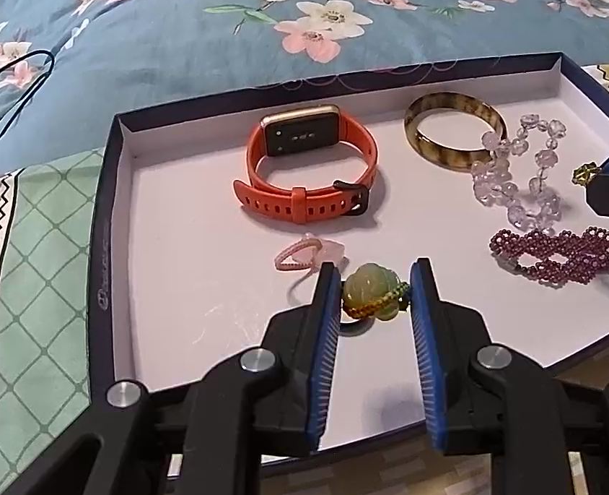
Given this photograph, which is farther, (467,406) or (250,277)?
(250,277)

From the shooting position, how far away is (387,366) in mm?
168

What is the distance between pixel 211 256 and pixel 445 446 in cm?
15.0

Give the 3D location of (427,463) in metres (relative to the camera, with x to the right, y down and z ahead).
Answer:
(0.040, 0.080, 0.144)

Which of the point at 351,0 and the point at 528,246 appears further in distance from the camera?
the point at 351,0

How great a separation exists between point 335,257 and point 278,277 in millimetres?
27

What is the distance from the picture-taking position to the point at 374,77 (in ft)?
0.796

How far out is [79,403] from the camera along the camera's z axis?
160mm

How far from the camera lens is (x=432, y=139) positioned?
0.802 ft

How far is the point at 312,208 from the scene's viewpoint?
20.5 cm

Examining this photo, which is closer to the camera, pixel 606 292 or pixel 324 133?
pixel 606 292

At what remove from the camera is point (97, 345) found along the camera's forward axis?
0.482 ft

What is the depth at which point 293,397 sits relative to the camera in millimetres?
82

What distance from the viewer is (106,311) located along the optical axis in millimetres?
162

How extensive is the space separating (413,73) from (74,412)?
25.3 cm

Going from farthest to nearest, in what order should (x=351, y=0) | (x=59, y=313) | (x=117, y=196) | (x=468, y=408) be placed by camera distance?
(x=351, y=0)
(x=117, y=196)
(x=59, y=313)
(x=468, y=408)

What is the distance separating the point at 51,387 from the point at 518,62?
326 mm

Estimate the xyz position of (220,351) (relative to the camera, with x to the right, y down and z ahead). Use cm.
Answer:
(-3.4, 4.2, 17.4)

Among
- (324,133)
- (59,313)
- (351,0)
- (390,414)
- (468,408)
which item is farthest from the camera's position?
(351,0)

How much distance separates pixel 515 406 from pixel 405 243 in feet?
0.454

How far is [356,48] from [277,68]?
0.304 ft

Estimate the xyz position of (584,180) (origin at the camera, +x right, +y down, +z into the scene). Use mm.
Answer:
(121, -25, 164)

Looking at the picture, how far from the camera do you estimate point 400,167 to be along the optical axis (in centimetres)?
23.2
